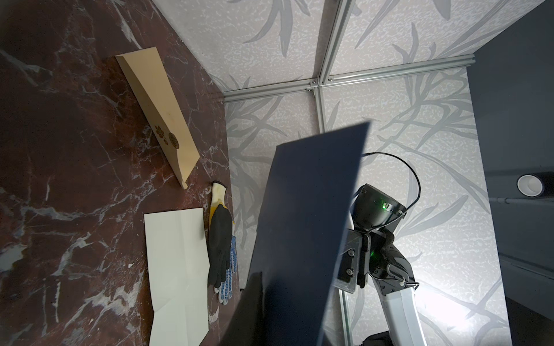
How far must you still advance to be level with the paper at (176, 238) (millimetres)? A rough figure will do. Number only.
199

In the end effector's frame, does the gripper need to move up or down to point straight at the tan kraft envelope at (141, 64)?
up

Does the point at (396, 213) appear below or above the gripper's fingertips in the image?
above

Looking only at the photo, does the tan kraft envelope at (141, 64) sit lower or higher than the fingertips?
higher

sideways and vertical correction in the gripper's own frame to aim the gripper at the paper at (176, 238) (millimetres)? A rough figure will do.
179 left, then 170 down

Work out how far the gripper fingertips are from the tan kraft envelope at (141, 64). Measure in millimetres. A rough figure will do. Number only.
371

